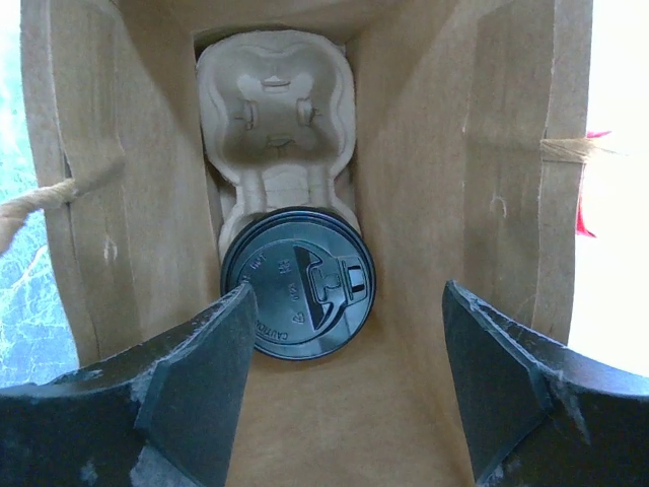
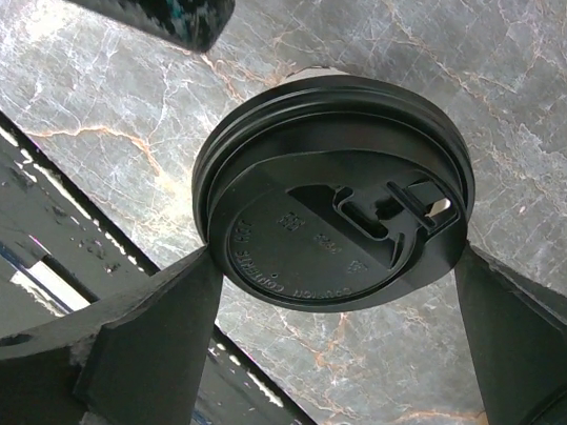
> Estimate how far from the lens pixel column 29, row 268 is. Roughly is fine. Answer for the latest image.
~32 cm.
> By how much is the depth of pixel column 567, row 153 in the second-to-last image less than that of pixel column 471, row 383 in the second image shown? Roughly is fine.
24 cm.
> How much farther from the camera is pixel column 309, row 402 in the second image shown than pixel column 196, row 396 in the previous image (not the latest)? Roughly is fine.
28 cm.
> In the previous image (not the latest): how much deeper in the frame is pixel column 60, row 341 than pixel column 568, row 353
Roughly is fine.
~23 cm.
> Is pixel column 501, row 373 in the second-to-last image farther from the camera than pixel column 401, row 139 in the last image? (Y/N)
N.
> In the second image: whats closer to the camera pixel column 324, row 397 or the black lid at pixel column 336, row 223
The black lid at pixel column 336, row 223.
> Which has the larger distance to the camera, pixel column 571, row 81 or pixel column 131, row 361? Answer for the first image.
Pixel column 571, row 81.
